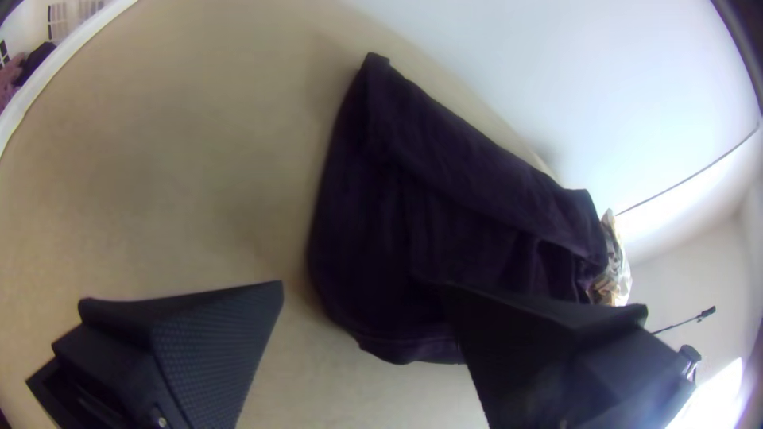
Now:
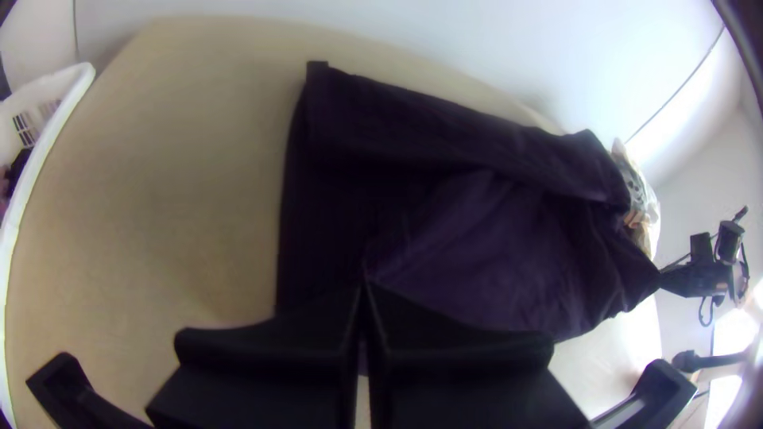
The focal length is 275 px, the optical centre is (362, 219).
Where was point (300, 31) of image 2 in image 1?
[360, 20]
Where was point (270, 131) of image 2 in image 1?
[321, 105]
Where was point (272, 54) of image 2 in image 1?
[332, 33]
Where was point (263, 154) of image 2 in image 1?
[311, 124]
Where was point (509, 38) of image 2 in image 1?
[540, 88]
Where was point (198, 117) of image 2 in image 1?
[253, 68]
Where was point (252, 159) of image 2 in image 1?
[300, 125]
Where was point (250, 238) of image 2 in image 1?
[285, 201]
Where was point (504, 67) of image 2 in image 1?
[526, 112]
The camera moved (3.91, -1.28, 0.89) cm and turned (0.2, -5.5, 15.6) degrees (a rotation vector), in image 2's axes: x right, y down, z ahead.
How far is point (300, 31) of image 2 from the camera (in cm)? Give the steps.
Match in image 1: (360, 20)
Lens distortion: too large to triangulate
Estimated depth ≈ 32.9 cm
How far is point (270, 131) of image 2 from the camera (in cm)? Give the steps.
Match in image 1: (321, 105)
Lens distortion: too large to triangulate
Estimated depth ≈ 22.1 cm
